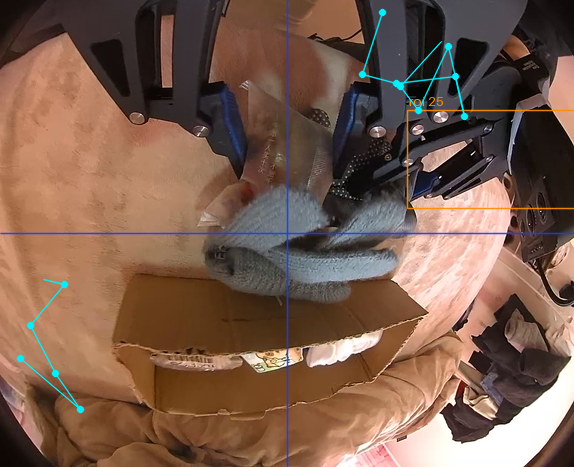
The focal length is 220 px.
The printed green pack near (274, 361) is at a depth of 0.159m.
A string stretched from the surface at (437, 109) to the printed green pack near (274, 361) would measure 0.193m.
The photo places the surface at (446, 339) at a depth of 0.579m.
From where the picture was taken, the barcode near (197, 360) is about 0.140m away.
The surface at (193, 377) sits 0.169m from the camera.
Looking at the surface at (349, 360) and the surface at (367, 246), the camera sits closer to the surface at (367, 246).
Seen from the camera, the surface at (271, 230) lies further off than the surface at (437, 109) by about 0.040m.
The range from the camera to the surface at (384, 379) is 0.382m.
